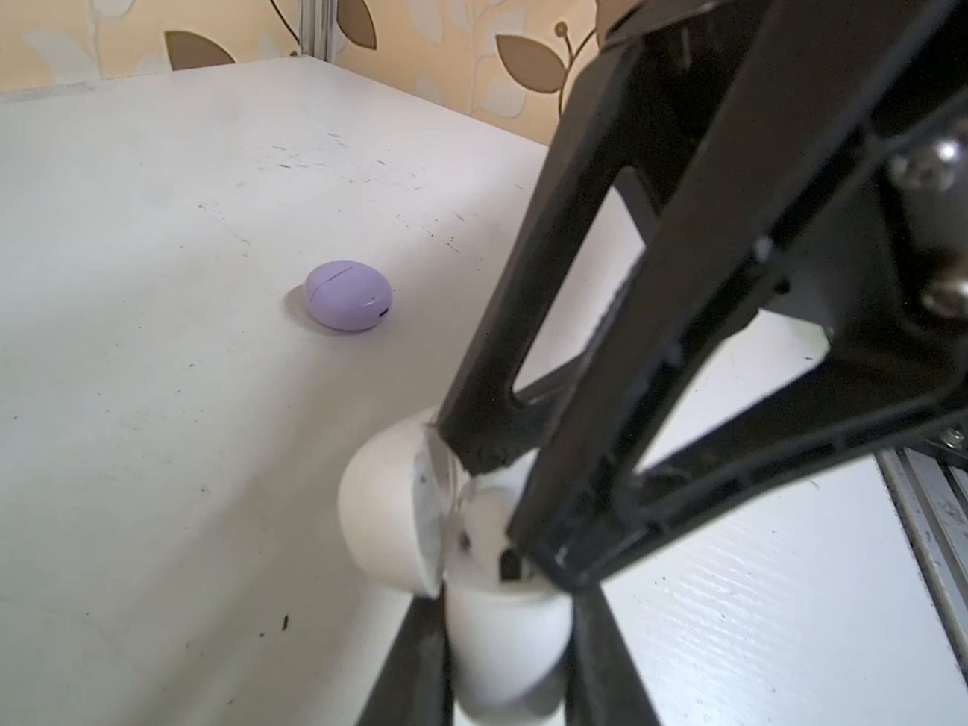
Question: For the next grasp on the lavender oval plastic case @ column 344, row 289, shift left or shift right? Answer in a sentence.
Answer: In this image, the lavender oval plastic case sits on the gripper's left.

Question: how far do I still have to push forward to be even with the lavender oval plastic case
Answer in a sentence.
Answer: The fingertips would draw even with the lavender oval plastic case after a forward move of 199 mm.

